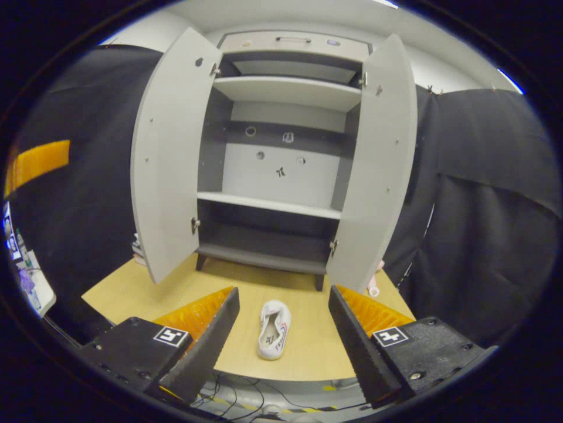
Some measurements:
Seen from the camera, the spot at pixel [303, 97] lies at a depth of 57 cm.
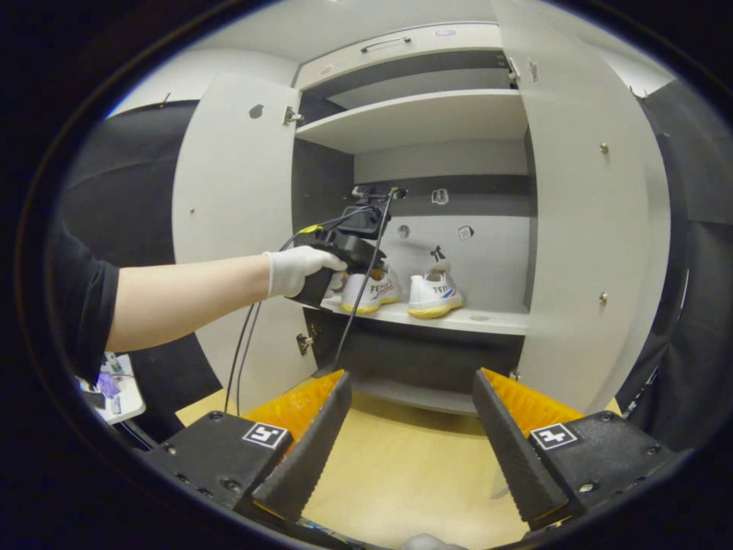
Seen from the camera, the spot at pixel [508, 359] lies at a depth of 51 cm.
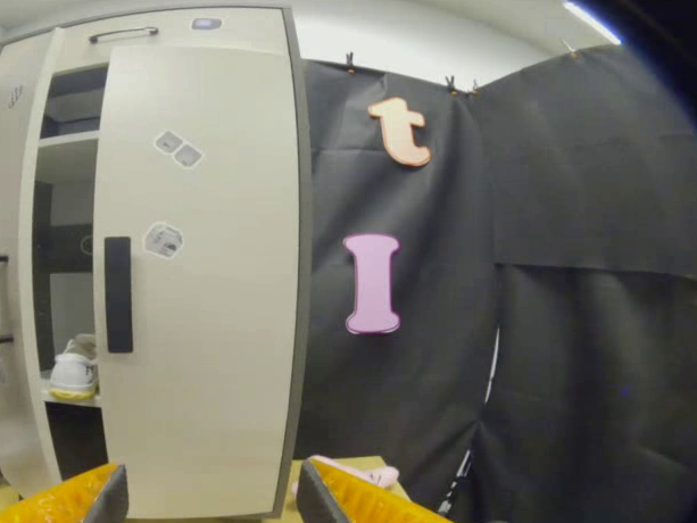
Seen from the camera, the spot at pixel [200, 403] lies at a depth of 40 cm.
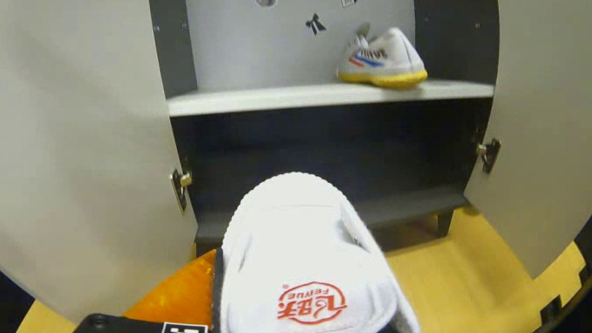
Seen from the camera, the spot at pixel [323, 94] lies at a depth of 25 cm.
